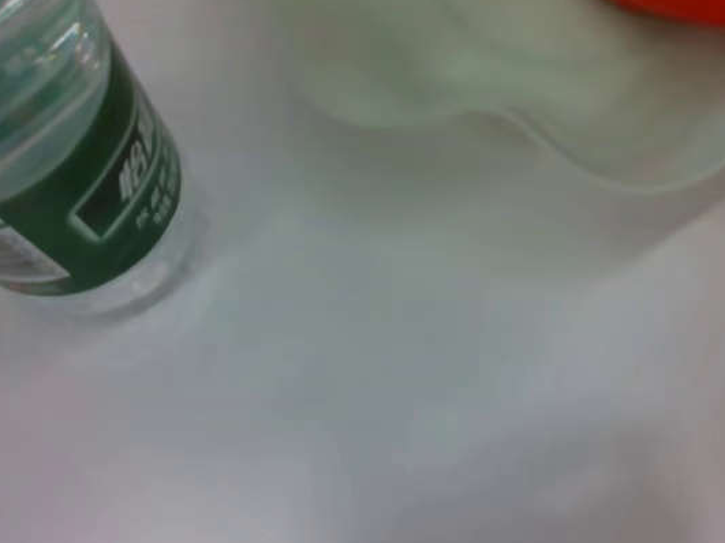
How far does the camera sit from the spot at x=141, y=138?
0.187 meters
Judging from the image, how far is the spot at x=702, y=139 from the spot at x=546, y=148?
0.054 meters
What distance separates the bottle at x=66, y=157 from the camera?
0.165 meters
